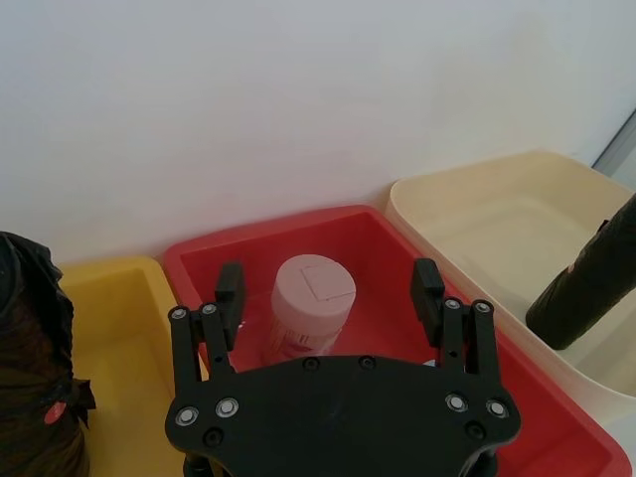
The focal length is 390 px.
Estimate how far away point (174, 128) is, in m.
0.211
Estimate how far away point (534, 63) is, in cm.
41.3
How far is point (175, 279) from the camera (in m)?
0.243
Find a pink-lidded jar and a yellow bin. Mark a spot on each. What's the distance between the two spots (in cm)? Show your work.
Pink-lidded jar: at (314, 288), depth ~ 23.7 cm
Yellow bin: at (122, 298), depth ~ 24.0 cm
Difference across the image ~ 11.9 cm
Depth difference = 24.0 - 23.7 = 0.3 cm
Distance = sqrt(difference across the image**2 + depth difference**2) = sqrt(11.9**2 + 0.3**2) = 11.9 cm
